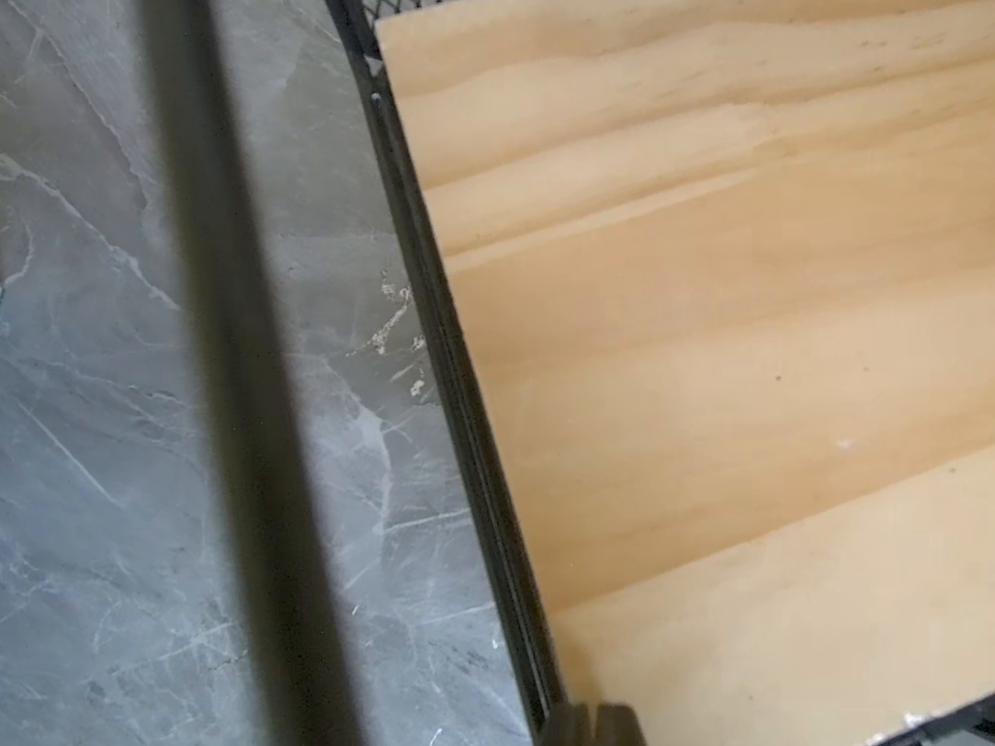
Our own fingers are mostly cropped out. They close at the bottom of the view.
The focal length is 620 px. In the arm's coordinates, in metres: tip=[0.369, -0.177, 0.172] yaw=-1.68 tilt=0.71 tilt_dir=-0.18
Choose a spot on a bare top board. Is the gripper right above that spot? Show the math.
Bare top board: pixel (946, 199)
Where the gripper would land: (551, 626)
Offset right in the image ≈ 0.082 m
Offset up in the image ≈ 0.098 m
Image right, in the arm's axes = (cos(yaw), sin(yaw)) = (cos(-1.68), sin(-1.68)) = (-0.109, -0.994)
Image up, in the arm's axes = (-sin(yaw), cos(yaw)) = (0.994, -0.109)
Move = offset right * image right + offset up * image up = 0.082 * (-0.109, -0.994) + 0.098 * (0.994, -0.109) = (0.088, -0.092) m
Target = tip + move = (0.369, -0.177) + (0.088, -0.092) = (0.457, -0.269) m
Distance to move = sqrt(0.088^2 + (-0.092)^2) = 0.127 m
Lined up (within 0.02 m)? 0.127 >= 0.02, so no
